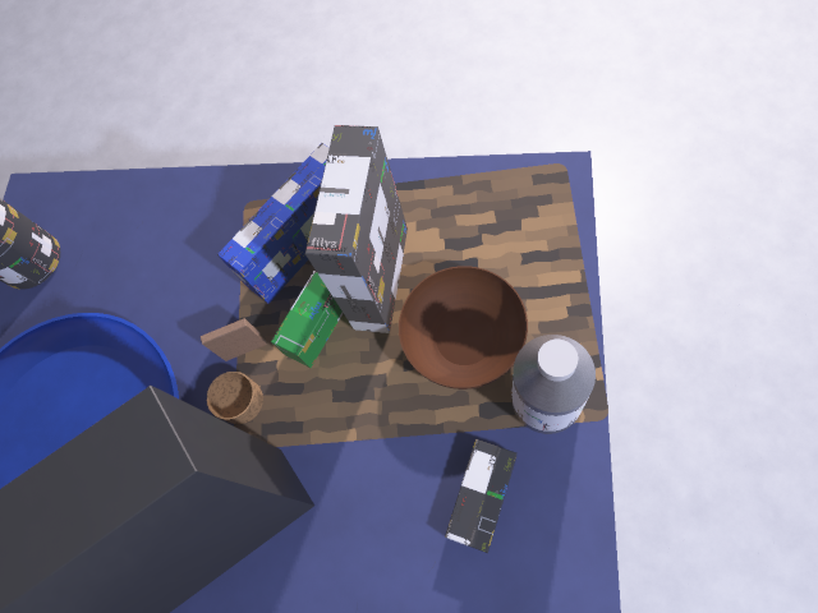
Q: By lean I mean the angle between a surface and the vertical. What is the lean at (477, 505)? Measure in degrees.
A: 90
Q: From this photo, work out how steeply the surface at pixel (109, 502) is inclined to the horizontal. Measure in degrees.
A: 0
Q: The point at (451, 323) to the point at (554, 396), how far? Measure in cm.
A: 17
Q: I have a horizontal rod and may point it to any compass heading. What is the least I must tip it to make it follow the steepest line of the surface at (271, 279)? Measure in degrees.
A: 90
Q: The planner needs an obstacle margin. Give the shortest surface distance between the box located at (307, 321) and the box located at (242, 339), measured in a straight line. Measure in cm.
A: 2
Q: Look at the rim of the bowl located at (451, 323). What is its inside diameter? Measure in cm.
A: 12
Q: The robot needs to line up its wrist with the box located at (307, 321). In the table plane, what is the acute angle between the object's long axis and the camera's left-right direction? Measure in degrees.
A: 62
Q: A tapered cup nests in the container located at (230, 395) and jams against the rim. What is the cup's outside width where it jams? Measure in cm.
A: 5
